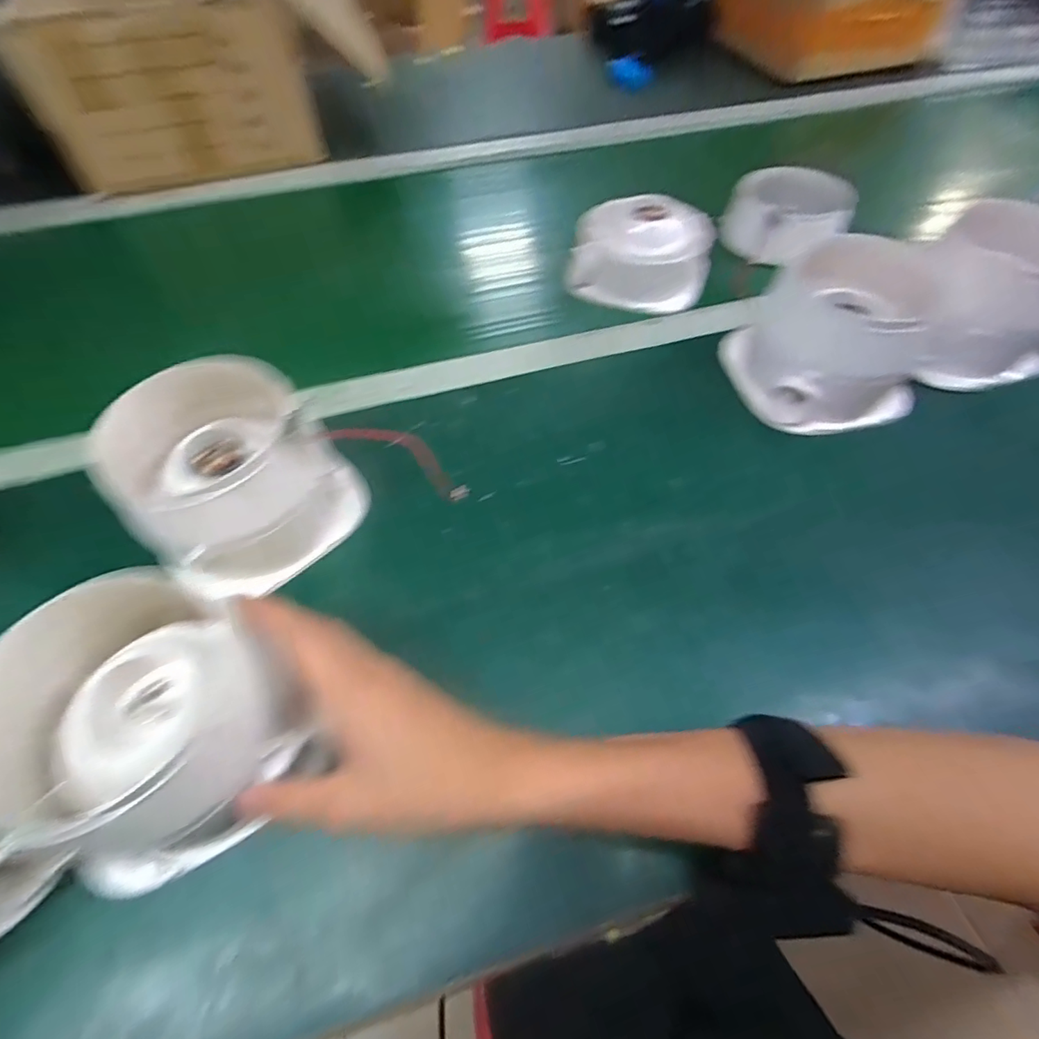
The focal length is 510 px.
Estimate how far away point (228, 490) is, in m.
0.297
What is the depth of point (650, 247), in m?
0.503
